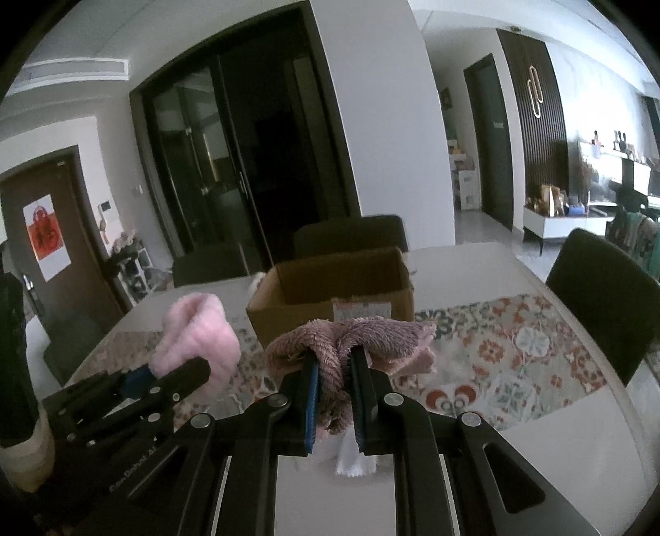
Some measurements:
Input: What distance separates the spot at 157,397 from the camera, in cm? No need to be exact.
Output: approximately 9 cm
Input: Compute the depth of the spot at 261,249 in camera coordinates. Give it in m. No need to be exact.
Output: approximately 1.85 m
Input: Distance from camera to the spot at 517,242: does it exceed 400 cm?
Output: no
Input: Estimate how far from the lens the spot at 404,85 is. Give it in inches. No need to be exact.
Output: approximately 43 in
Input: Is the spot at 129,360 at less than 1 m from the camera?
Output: yes
